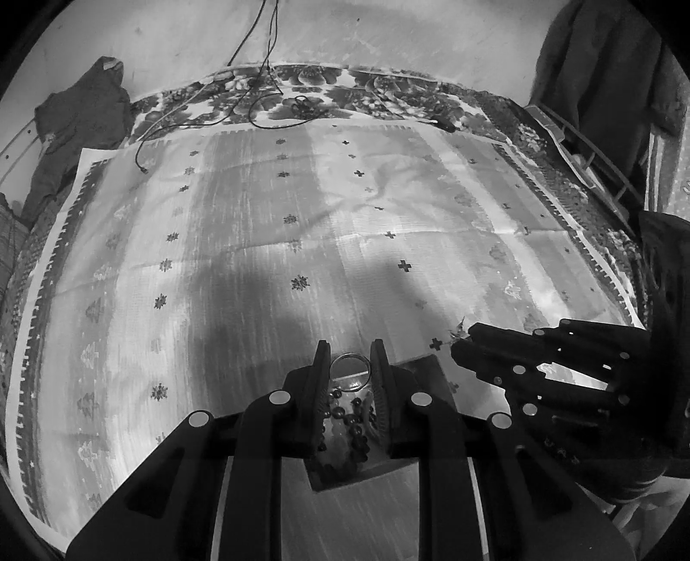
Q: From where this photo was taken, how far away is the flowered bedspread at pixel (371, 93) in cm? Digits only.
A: 68.5
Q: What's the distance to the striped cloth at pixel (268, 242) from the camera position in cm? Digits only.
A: 35.7
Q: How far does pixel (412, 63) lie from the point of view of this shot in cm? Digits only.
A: 72.9
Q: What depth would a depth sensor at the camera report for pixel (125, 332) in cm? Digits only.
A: 24.5
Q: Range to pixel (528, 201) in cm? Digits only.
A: 55.8
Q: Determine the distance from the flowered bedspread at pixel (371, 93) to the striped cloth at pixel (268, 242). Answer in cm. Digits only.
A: 66.7
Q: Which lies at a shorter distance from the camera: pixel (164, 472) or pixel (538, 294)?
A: pixel (164, 472)
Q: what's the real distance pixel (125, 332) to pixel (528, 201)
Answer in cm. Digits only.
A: 86.8
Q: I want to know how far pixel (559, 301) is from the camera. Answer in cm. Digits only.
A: 38.2
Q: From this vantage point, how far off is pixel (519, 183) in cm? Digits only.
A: 60.7
